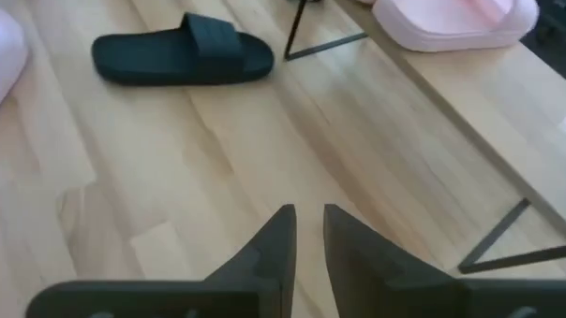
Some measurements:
Q1. Depth to point (x=266, y=252), please.
(1) 48 millimetres (2) 68 millimetres
A1. (2)

Q2. Tell me how far into the scene point (x=246, y=8) sits, measured from the camera.
(1) 1549 millimetres (2) 545 millimetres (3) 918 millimetres (4) 323 millimetres
A2. (2)

Q3. Work out how far point (x=223, y=116) is from the camera's viewpoint.
(1) 896 millimetres (2) 416 millimetres (3) 1929 millimetres
A3. (2)

Q4. Can you tell me which is farther away, point (x=126, y=241) or point (x=10, y=33)?
(1) point (x=126, y=241) (2) point (x=10, y=33)
A4. (2)

Q5. I'd like the distance from the camera to point (x=395, y=161).
(1) 97 millimetres (2) 46 millimetres (3) 438 millimetres (4) 206 millimetres
A5. (3)

Q6. distance camera point (x=236, y=194)
(1) 133 millimetres (2) 220 millimetres (3) 363 millimetres
A6. (3)

Q7. what is distance between point (x=236, y=194) and point (x=395, y=161)
(1) 235 millimetres (2) 31 millimetres (3) 60 millimetres (4) 119 millimetres
A7. (1)

